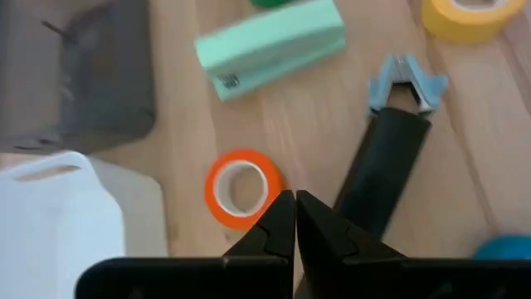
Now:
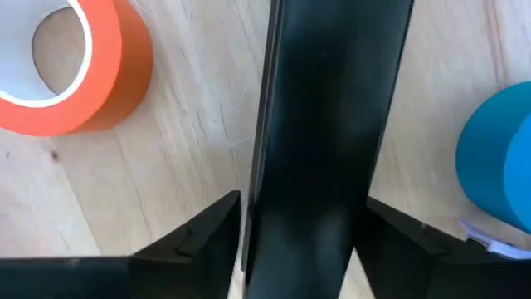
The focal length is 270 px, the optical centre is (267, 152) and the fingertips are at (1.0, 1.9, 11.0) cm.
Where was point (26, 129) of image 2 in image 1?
[224, 222]
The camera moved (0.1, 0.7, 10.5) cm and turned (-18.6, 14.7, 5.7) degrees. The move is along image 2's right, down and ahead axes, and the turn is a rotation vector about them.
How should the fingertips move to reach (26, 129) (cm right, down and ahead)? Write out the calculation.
Match in image 1: (224, 222)
Lens distortion: small
Corrected for the turn = (224, 222) rotated by (18.6, -14.7, -5.7) degrees = (154, 142)
Parallax in x = 154 - 26 = 128 px
Pixels from centre = 154 - 267 = -113 px
Depth = (focal length * move right - pixels from centre * move ahead) / parallax = (270 * 0.1 - (-113) * 10.5) / 128 = (27 - (-1186.5)) / 128 = 1213.5 / 128 = 9.5 cm
Right of the camera ~ -8.7 cm
Down from the camera ~ -0.8 cm
Offset = (right, down, depth) - fingertips = (-8.7, -0.8, 9.5) - (1.0, 1.9, 11.0) = (-9.7, -2.7, -1.5) cm
If I closed now, would that point be between the fingertips? no
